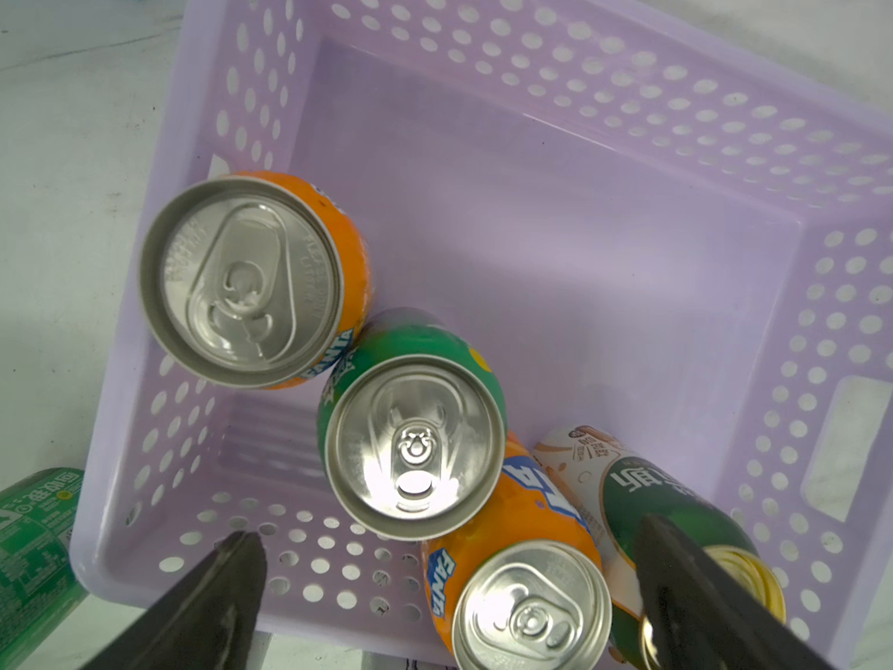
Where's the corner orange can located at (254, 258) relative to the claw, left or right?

left

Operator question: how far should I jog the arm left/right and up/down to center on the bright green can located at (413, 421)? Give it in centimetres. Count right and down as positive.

[-0.4, -1.0]

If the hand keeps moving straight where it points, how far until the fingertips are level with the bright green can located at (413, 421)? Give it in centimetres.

3.0

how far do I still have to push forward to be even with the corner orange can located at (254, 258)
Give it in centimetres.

4.2

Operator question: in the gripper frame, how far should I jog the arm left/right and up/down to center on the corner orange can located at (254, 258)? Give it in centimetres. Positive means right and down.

[-4.8, -5.4]

